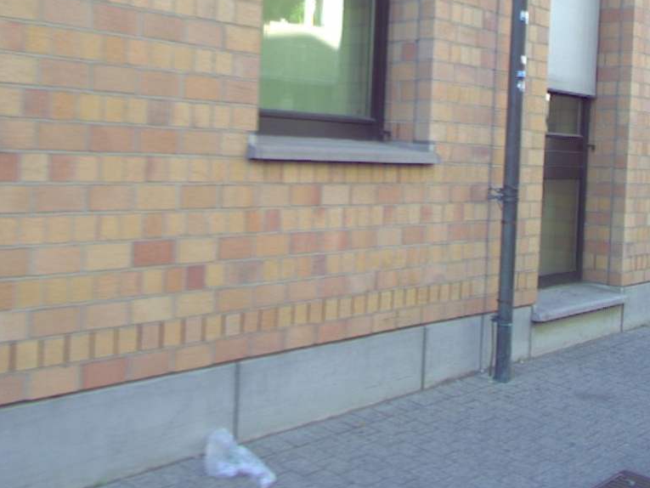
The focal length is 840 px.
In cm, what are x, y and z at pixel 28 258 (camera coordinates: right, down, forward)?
(-120, 6, 335)

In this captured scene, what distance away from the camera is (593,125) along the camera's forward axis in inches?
306

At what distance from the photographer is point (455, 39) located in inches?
214

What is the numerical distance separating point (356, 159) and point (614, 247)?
3824 millimetres

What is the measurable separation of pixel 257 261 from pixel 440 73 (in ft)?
6.23

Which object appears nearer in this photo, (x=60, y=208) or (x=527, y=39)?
(x=60, y=208)

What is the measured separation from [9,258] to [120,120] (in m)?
0.75

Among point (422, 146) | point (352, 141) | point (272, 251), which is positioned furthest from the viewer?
point (422, 146)

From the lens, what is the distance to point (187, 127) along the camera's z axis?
388cm

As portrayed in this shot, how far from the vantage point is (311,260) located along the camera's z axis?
463 cm

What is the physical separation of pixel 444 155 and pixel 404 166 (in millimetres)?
404

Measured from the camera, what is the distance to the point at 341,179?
4730 millimetres

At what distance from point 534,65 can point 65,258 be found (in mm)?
3983

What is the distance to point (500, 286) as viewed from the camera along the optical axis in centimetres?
610

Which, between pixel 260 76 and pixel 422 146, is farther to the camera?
pixel 422 146

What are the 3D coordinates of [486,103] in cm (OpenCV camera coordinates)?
(109, -92, 579)

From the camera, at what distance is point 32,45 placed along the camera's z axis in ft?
10.6

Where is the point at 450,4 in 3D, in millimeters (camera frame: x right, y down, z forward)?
(795, -1472, 5377)

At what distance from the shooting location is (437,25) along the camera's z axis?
17.5 feet

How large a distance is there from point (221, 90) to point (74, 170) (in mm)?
866

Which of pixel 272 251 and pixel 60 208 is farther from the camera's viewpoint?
pixel 272 251

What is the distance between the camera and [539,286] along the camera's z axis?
7275 mm

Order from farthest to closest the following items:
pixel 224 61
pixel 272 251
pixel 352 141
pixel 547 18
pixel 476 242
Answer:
pixel 547 18
pixel 476 242
pixel 352 141
pixel 272 251
pixel 224 61
